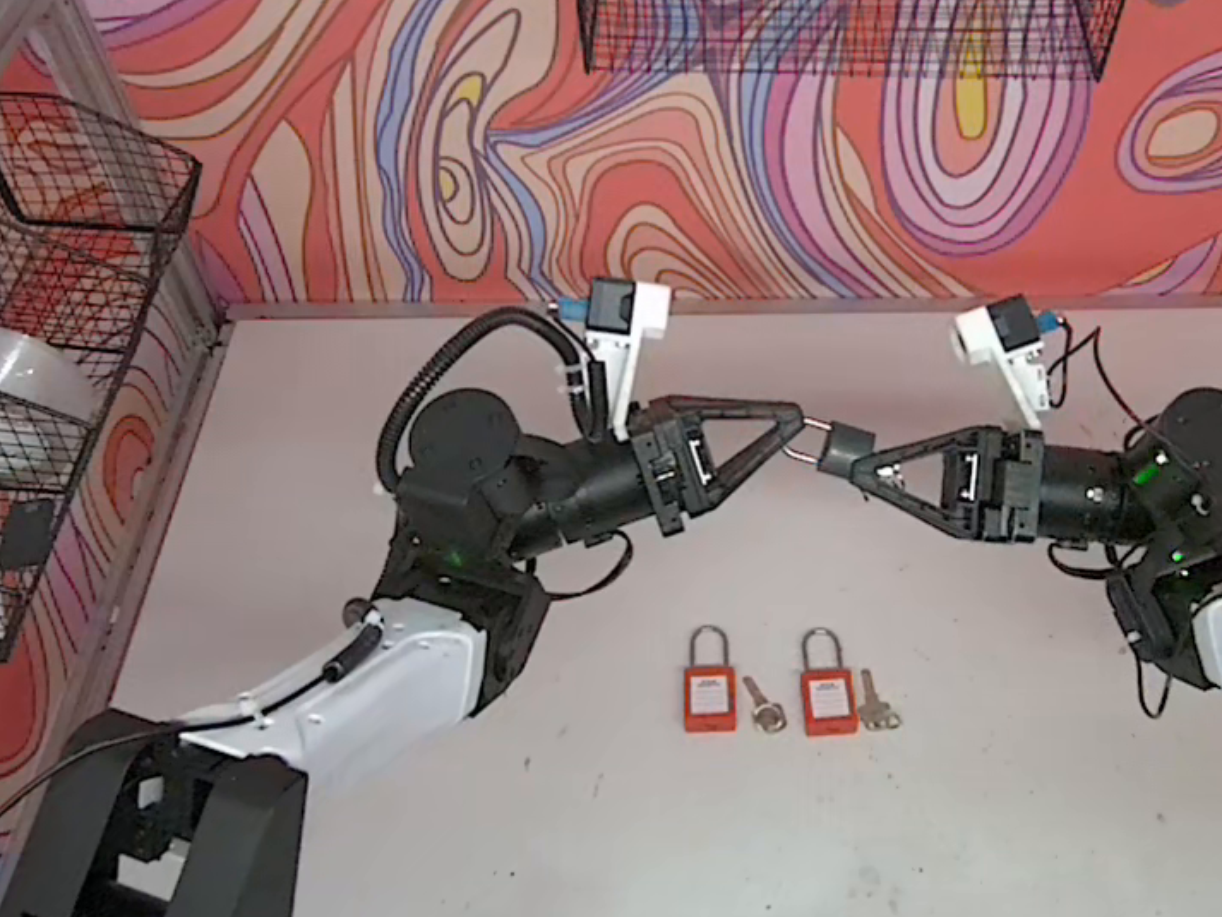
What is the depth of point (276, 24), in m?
1.046
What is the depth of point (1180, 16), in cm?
106.0
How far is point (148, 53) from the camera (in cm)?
104.9
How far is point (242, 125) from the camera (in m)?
1.113
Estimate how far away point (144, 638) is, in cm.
101.0
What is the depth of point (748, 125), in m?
1.142
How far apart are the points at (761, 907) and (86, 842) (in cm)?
50.8
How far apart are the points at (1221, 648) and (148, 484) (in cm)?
93.4
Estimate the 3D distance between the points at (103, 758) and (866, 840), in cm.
56.8
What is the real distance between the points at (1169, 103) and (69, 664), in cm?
105.4
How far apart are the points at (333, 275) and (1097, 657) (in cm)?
81.0
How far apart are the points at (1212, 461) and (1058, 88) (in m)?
0.548
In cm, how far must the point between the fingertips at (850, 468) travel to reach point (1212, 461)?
20.5
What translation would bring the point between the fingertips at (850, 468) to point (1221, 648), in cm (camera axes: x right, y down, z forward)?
19.3, 9.4, -7.9
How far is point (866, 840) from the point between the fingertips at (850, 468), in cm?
31.0
